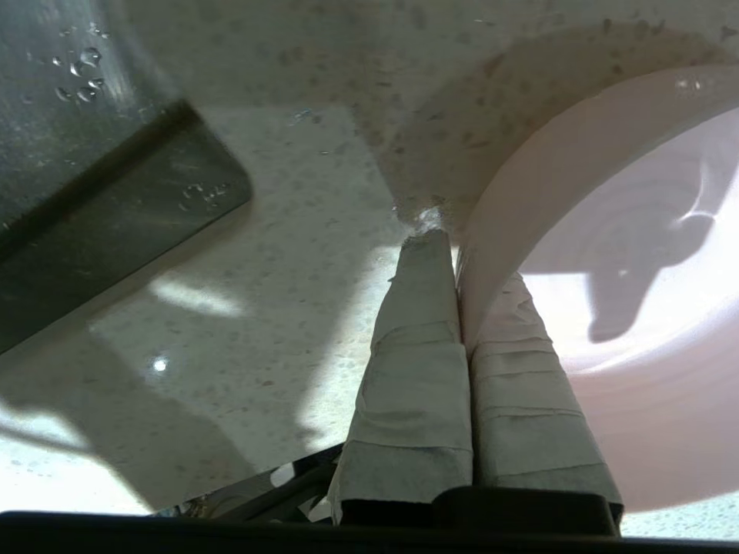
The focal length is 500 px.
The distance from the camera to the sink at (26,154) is 14.6 in.
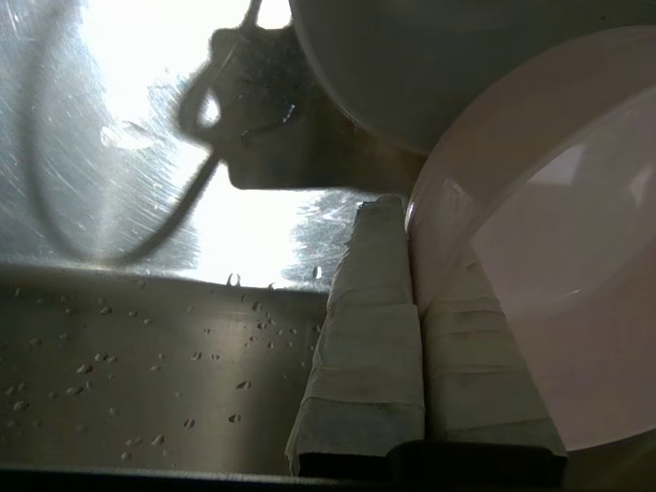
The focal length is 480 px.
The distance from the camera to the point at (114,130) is 6.1 in.
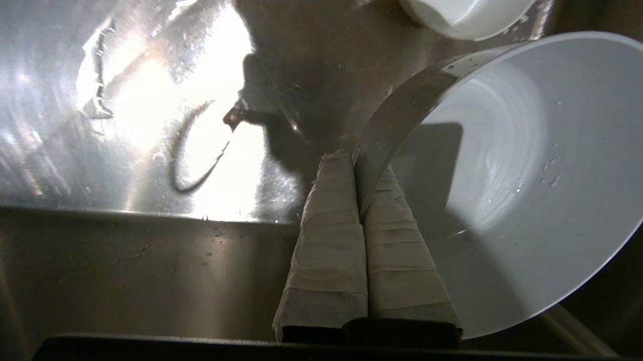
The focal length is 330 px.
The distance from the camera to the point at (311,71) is 11.1 in.
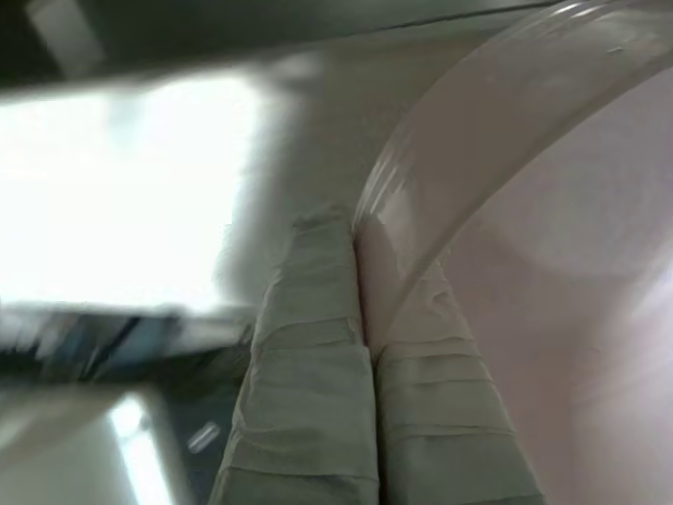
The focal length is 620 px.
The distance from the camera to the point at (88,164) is 9.0 in.
